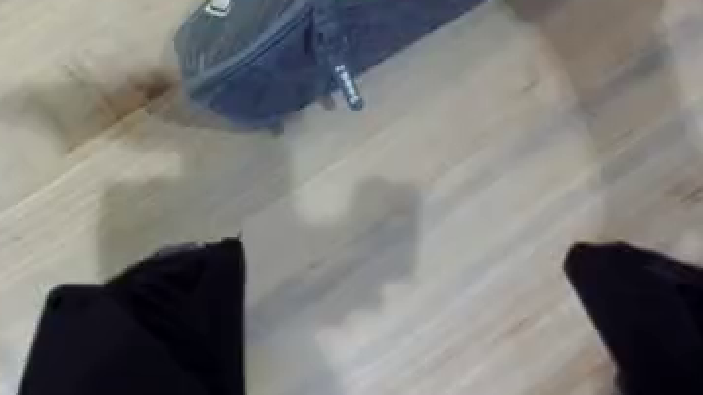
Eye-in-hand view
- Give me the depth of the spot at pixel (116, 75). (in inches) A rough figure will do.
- It's about 16in away.
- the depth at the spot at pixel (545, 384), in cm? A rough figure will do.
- Approximately 50cm.
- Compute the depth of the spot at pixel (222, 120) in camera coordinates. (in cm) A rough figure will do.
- 43cm, roughly.
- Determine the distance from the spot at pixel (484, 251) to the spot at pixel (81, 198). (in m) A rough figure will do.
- Approximately 0.26m.
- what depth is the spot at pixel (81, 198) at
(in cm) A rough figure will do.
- Roughly 40cm from the viewpoint.
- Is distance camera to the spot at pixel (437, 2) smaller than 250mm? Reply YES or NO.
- NO
